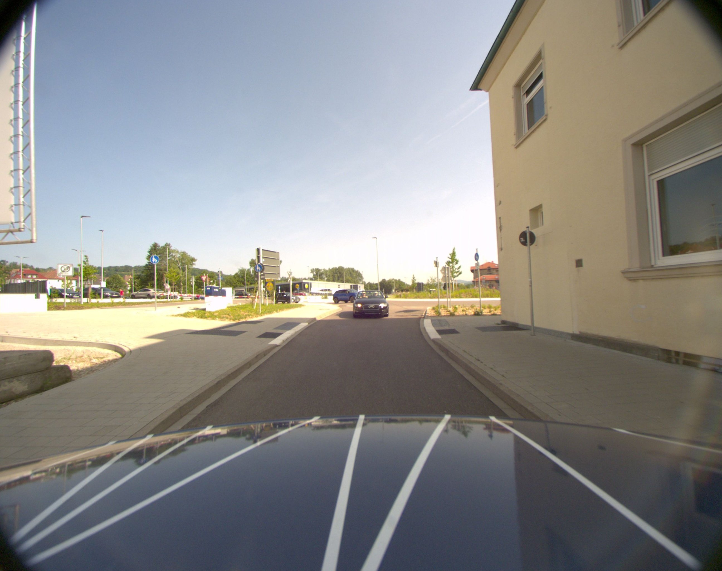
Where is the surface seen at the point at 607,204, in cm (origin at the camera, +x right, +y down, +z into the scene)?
(460, -157, 475)

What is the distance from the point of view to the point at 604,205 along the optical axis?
483 cm

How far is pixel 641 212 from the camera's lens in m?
4.27

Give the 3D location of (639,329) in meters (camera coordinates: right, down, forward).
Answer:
(4.68, 0.70, 4.29)

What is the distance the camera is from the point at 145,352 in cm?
609

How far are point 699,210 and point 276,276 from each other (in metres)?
26.4

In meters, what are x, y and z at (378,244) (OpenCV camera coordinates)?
(2.10, -5.84, 33.73)

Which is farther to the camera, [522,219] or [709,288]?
[522,219]

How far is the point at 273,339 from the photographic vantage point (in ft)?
26.4

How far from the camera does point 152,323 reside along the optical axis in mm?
9384

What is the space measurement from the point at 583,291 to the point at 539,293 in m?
1.33

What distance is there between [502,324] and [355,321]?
6.18 m

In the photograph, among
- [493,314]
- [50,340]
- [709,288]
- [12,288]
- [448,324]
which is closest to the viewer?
[709,288]

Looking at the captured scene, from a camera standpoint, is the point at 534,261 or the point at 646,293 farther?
the point at 534,261

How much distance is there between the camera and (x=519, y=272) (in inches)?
294

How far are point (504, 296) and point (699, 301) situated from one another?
4.81 meters

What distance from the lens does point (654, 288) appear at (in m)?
4.01

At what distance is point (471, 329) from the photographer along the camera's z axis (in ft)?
28.8

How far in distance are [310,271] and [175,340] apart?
6291cm

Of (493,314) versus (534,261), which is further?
(493,314)

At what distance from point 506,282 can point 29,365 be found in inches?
418

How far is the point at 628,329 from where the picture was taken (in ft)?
14.6

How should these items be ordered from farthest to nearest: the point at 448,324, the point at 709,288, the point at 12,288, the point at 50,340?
the point at 12,288 → the point at 448,324 → the point at 50,340 → the point at 709,288
